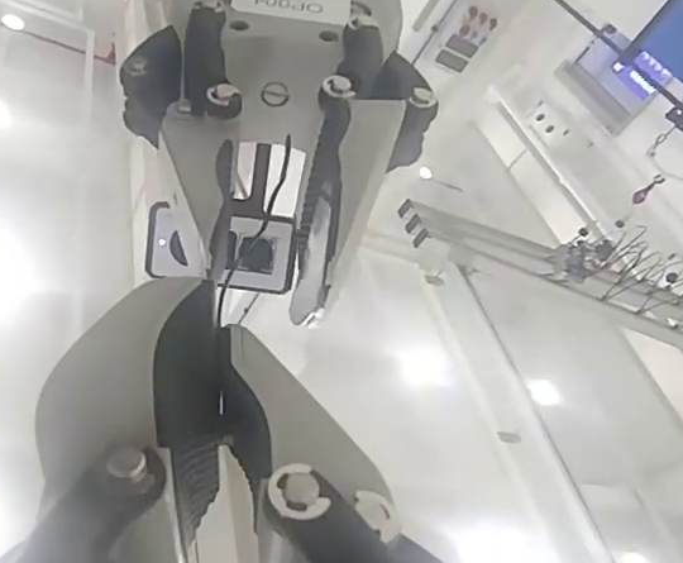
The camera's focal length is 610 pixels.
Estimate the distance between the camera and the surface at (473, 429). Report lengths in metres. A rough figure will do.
roughly 5.3 m

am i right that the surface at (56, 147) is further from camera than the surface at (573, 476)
yes

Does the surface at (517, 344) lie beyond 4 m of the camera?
yes

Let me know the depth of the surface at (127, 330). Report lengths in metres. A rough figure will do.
roughly 0.1 m

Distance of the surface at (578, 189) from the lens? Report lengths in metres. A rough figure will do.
roughly 5.8 m

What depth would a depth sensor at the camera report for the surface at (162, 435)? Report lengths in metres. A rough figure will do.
roughly 0.1 m

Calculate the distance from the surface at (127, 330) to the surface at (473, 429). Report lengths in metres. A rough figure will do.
roughly 5.4 m

